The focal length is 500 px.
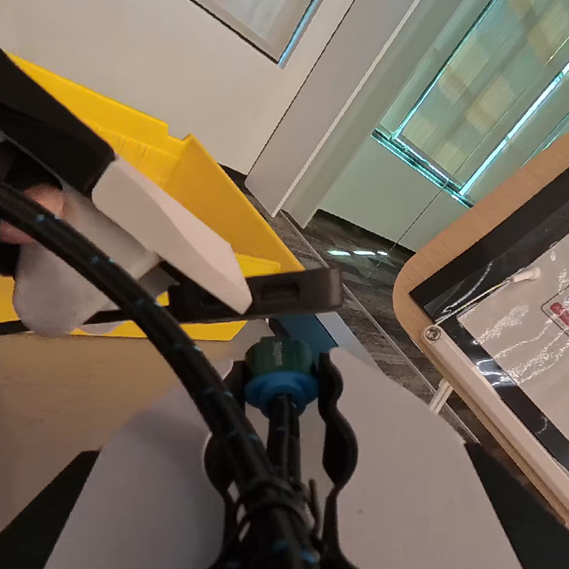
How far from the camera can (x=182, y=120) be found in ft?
10.927

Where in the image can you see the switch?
(282, 291)

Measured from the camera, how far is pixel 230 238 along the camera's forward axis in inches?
19.79

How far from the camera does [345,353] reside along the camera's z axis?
124 mm

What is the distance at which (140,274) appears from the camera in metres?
0.160

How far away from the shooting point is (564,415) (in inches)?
13.53

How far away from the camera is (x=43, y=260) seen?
158 mm

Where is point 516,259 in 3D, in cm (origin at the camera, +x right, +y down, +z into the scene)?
(18.5, -1.4, 41.1)

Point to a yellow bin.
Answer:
(222, 206)

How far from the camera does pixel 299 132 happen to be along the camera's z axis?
3.619 metres

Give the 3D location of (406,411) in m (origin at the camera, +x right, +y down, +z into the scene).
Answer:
(0.026, 0.028, 0.101)

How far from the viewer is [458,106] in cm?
480.0

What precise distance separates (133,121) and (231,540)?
495 mm

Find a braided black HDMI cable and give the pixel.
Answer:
(282,436)
